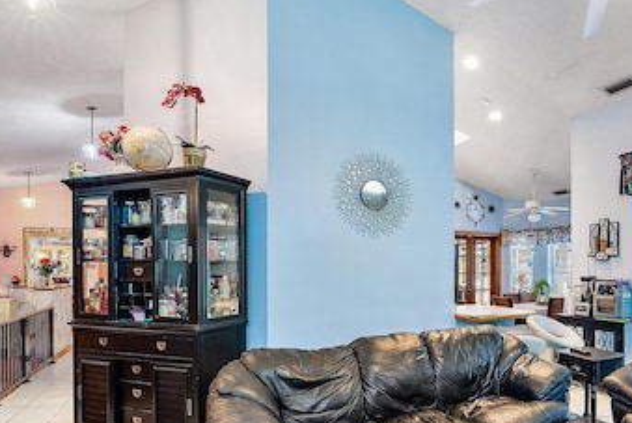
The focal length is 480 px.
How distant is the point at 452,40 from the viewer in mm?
4700

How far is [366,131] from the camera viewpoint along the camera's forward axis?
4.09m

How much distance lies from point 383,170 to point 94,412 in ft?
9.32

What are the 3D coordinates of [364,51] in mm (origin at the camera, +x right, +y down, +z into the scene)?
(464, -1302, 4197)

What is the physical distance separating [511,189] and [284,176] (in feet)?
22.1

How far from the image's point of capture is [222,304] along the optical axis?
11.6 feet

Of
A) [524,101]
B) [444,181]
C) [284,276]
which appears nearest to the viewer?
[284,276]

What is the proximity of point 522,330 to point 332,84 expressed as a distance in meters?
3.14

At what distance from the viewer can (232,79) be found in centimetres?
396

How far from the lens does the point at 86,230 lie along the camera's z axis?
394 centimetres

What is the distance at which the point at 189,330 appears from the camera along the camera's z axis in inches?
130

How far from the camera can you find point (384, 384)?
283 centimetres

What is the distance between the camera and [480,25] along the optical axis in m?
4.44

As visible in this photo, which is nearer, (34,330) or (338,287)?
(338,287)

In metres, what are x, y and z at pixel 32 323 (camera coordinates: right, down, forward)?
(-3.29, 1.43, 6.47)

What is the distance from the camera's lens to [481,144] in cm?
740

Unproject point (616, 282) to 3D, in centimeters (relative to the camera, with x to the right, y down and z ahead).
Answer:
(322, 74, 451)

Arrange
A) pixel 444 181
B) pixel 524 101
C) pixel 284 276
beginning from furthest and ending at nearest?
pixel 524 101 → pixel 444 181 → pixel 284 276

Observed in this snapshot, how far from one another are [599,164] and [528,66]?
1.40 metres

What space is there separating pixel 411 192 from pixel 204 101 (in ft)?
5.88

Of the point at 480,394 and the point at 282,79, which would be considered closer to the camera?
the point at 480,394

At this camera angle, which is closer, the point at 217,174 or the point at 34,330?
the point at 217,174

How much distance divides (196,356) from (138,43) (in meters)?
2.73
